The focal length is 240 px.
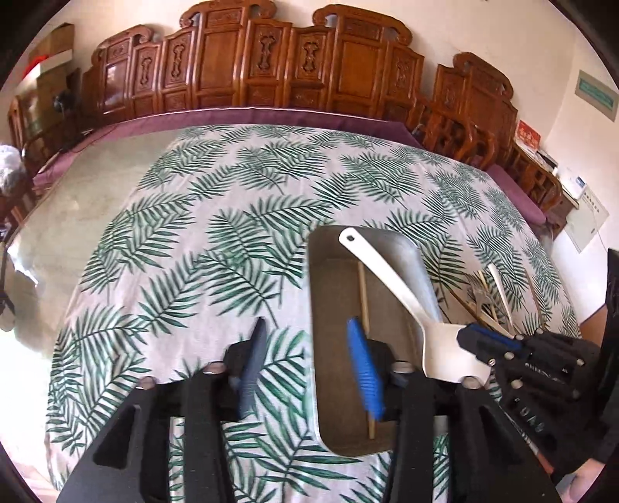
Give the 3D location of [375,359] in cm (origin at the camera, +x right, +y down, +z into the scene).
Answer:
(2.8, 4.0, 9.2)

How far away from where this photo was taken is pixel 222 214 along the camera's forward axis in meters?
0.31

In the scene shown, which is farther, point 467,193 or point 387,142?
point 387,142

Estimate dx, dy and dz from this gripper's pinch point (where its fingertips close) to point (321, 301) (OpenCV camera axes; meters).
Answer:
(0.013, 0.005, 0.113)

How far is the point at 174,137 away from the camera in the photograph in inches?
18.10

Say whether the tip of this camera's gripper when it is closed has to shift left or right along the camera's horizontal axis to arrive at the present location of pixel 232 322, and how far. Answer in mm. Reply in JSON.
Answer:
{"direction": "left", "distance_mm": 75}

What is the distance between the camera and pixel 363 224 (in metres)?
0.33

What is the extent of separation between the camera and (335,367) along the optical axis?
203 mm

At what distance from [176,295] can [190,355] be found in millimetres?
71

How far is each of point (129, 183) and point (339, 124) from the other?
85.8 centimetres

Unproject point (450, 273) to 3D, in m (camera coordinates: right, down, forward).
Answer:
(0.201, 0.015, 0.296)

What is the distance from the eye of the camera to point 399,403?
0.224 ft

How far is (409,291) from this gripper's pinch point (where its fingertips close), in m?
0.08

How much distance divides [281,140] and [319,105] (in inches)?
29.41

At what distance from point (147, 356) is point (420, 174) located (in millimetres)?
580

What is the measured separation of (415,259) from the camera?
0.779 ft

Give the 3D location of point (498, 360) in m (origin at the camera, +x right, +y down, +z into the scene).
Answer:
(0.126, 0.065, 0.111)

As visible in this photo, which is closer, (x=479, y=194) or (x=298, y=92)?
(x=479, y=194)

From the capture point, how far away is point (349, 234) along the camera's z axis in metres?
0.18

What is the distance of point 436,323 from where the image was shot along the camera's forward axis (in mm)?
161

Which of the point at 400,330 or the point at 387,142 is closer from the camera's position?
the point at 400,330

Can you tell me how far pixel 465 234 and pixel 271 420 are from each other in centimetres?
41.2

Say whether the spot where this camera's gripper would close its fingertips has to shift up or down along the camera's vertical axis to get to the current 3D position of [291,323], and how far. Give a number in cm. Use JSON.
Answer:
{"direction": "down", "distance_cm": 2.4}

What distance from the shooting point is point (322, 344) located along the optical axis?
21.6 cm

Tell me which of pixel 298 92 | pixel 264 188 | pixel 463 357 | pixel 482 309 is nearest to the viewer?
pixel 463 357

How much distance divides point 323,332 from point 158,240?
9.31 inches

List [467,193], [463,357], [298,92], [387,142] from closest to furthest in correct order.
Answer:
[463,357]
[467,193]
[387,142]
[298,92]
